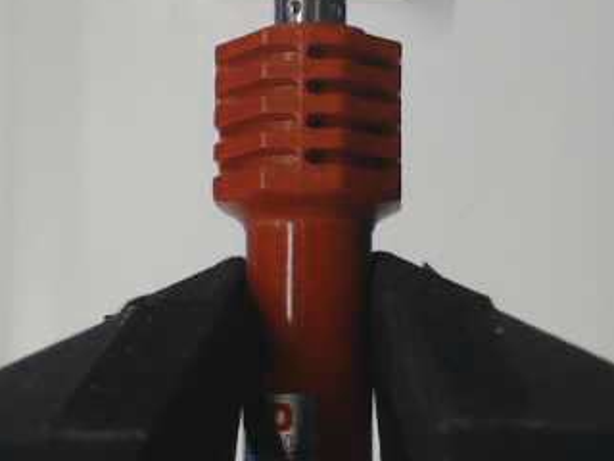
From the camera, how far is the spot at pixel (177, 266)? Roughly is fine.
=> 13 inches or so.
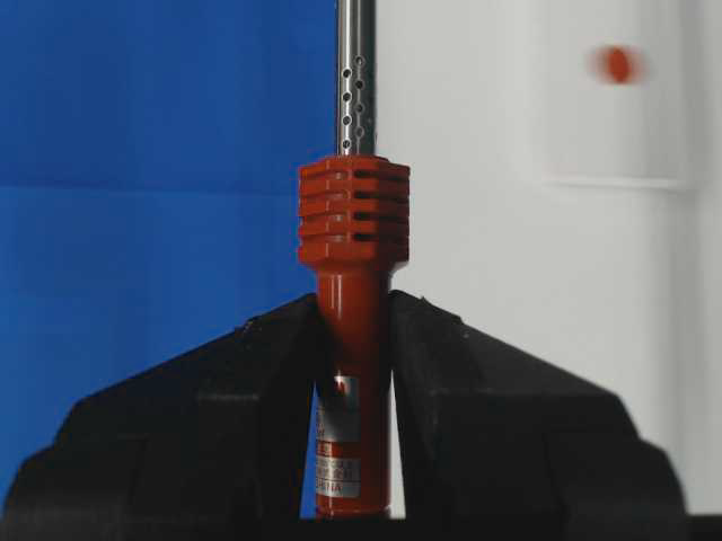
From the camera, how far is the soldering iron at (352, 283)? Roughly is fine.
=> 6 inches or so.
